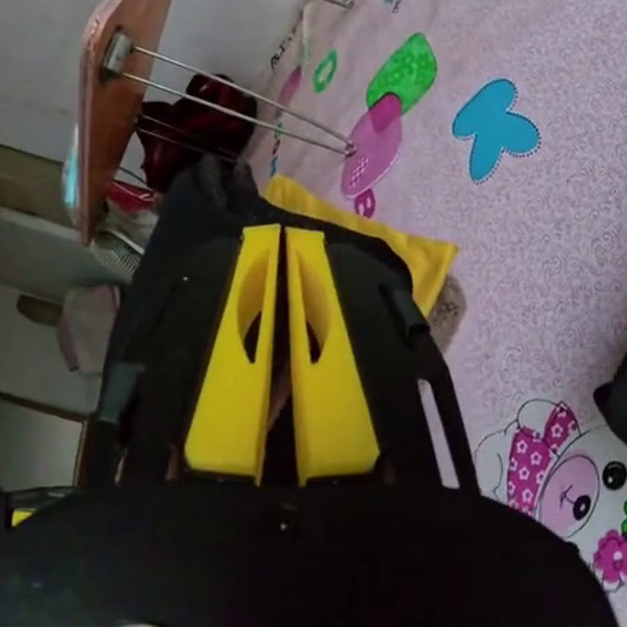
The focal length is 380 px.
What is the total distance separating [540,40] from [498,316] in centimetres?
22.7

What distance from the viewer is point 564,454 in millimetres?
197

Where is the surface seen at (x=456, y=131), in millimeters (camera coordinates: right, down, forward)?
(137, -161, 317)

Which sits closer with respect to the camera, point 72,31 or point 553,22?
point 553,22

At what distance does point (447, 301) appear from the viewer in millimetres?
291

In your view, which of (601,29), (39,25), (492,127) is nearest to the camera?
(601,29)

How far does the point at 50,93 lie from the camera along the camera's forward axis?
3.596 ft

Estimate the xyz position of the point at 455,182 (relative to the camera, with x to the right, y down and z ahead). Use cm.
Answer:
(12.7, -10.9, 31.3)

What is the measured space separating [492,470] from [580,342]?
9.8cm

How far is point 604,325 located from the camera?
0.190m

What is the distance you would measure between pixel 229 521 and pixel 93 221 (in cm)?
81.4

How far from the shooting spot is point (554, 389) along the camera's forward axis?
212 mm

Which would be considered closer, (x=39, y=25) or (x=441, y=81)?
(x=441, y=81)

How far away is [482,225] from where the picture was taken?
281mm

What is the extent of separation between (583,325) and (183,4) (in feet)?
3.942

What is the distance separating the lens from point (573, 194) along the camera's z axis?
214mm

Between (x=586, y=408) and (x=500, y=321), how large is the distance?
0.085 meters

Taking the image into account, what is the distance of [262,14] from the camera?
0.875 metres

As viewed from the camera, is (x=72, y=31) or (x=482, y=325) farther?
(x=72, y=31)

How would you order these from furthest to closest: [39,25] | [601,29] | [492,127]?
[39,25]
[492,127]
[601,29]

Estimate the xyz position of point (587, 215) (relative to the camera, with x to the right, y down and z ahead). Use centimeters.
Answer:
(17.4, -5.1, 20.5)

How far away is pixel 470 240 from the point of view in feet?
0.951

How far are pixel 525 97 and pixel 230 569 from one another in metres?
0.338
